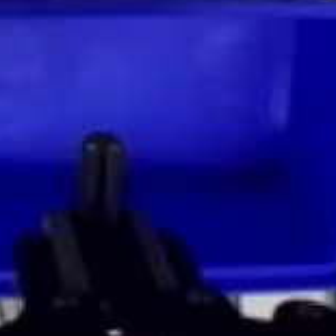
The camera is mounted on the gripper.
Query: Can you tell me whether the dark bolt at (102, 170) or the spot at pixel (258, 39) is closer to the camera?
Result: The dark bolt at (102, 170).
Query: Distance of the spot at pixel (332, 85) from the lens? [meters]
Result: 0.301m.
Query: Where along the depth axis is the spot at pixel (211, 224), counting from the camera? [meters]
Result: 0.319m.
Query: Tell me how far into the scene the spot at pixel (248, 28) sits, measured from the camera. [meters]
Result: 0.331m.
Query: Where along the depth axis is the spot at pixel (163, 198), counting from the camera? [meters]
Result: 0.336m.
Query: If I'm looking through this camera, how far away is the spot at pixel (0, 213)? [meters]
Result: 0.312m.
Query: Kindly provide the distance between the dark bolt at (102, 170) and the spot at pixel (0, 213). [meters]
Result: 0.152m.
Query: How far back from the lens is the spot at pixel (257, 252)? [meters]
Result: 0.302m.
